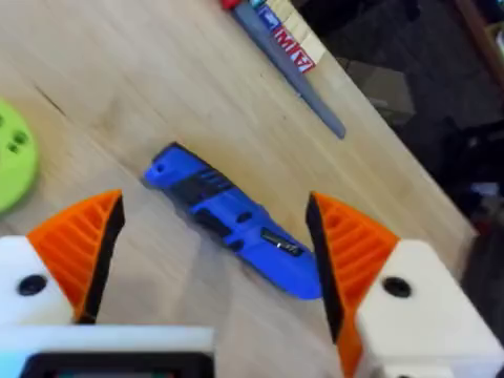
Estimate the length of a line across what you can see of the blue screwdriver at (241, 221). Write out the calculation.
True size ≈ 4.5 cm
Opposite edges: (224, 243), (257, 203)
Size in pixels = √((257 - 224)² + (243 - 203)²) = 52 px
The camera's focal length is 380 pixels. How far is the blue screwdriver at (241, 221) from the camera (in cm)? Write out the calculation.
Distance = focal length × true size / size in pixels = 380 × 4.5 / 52 = 32.9 cm
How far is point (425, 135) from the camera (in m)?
2.220
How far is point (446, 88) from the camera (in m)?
2.468
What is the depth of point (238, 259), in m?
0.366
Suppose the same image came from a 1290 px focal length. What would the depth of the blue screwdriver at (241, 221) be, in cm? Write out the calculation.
Distance = focal length × true size / size in pixels = 1290 × 4.5 / 52 = 111.6 cm
